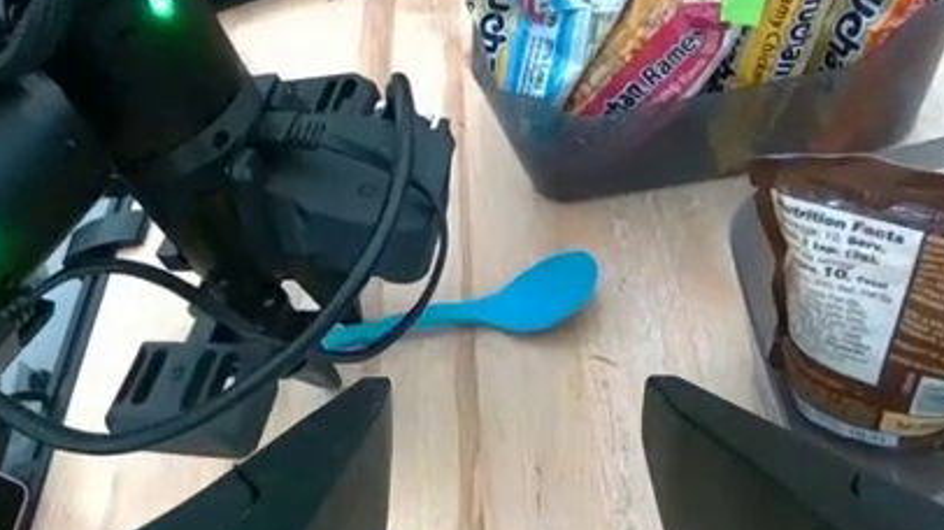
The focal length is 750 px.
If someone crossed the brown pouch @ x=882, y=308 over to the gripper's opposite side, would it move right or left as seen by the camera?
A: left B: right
A: left

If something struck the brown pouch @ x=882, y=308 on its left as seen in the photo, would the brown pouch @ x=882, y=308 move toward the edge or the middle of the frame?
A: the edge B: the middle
A: the edge

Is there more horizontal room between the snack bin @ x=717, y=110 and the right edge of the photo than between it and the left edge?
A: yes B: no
B: no

